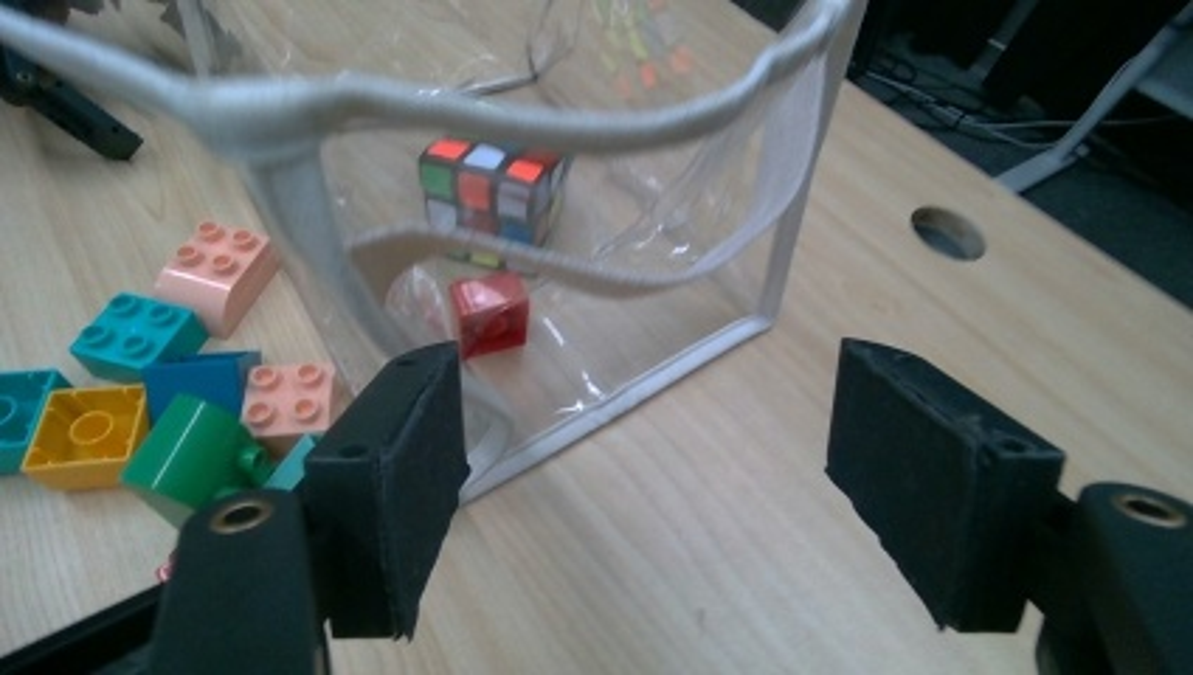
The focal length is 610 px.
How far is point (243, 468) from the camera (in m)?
0.212
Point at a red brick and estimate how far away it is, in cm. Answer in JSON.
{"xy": [488, 310], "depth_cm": 25.9}
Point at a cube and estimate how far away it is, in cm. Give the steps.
Position in the image: (493, 184)
Opposite edges: (421, 178), (557, 201)
Apparent size = sqrt((557 - 421)**2 + (201 - 178)**2) = 138 px
Real size ~ 6.3 cm
Depth = focal length * real size / apparent size = 610 * 6.3 / 138 = 27.8 cm
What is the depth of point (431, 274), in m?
0.305
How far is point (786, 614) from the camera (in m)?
0.235
